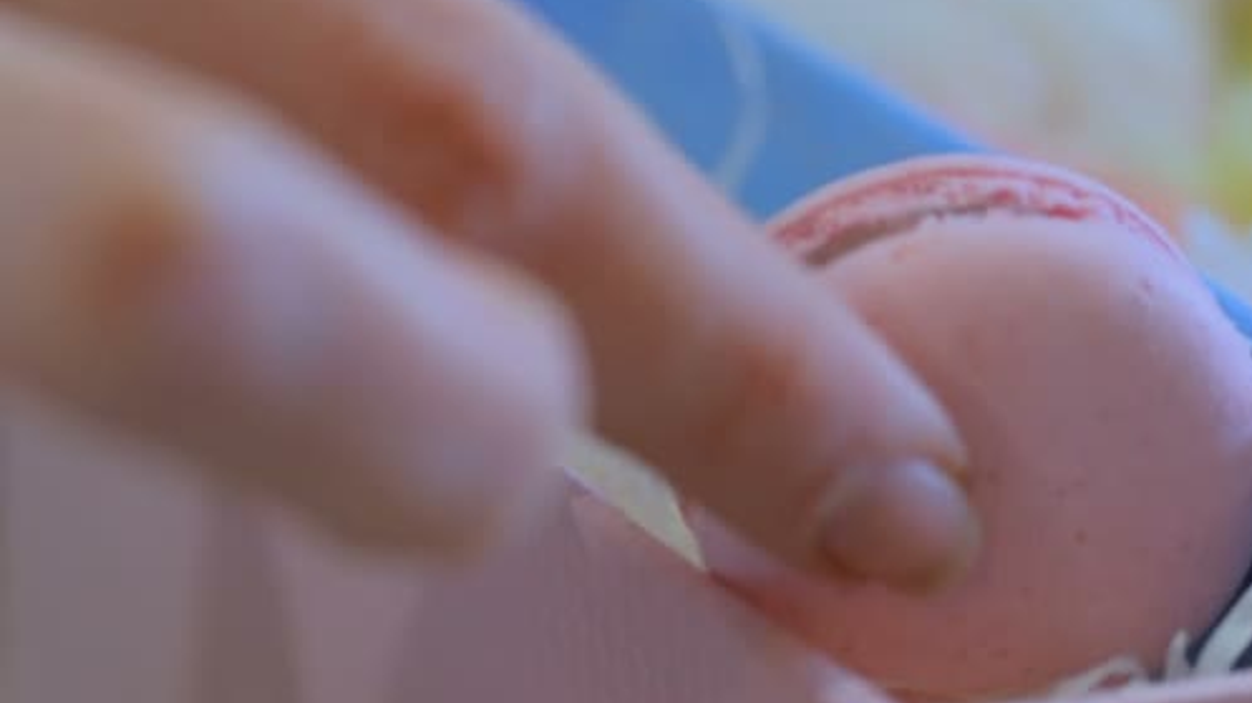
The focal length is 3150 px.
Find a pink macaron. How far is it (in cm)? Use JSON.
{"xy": [1039, 429], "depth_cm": 25.1}
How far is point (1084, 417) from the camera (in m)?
0.253
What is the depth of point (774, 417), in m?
0.226
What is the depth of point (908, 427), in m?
0.234
